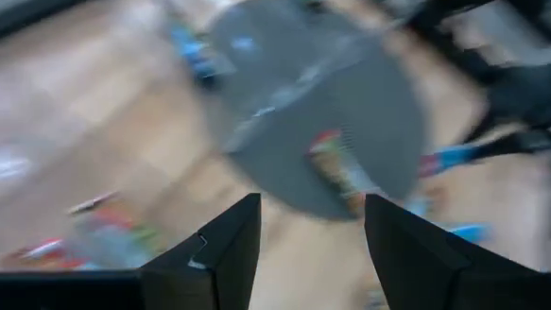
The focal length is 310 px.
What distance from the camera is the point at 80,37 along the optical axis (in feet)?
1.165

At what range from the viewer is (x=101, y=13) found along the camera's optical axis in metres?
0.376

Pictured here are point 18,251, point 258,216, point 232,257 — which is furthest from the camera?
point 18,251

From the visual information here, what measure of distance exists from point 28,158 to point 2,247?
8.0 cm

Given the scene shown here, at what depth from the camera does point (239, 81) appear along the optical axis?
15.77 inches

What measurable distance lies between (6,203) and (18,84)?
0.405 ft

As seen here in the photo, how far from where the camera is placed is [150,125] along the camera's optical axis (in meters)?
0.340

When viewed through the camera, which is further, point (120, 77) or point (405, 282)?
point (120, 77)

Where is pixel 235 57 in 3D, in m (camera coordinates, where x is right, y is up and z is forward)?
(-0.053, 0.132, 0.415)

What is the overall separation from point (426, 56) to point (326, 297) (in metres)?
0.488

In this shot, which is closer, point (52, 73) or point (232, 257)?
point (232, 257)

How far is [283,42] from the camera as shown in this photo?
45.6 centimetres

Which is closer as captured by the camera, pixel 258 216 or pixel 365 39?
pixel 258 216

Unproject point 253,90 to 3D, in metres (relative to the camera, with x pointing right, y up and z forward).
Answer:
(-0.028, 0.085, 0.403)

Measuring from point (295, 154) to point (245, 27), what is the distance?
0.670ft

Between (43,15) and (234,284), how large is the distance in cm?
40.8

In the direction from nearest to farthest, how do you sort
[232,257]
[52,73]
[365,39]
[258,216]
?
[232,257], [258,216], [52,73], [365,39]

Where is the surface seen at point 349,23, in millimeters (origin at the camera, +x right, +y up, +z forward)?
(129, 231, 529)

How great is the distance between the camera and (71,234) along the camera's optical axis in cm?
27.6

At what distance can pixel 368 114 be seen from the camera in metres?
0.455

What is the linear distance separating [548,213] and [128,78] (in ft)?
2.251

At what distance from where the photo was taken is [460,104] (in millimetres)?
552

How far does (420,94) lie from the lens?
51.9cm
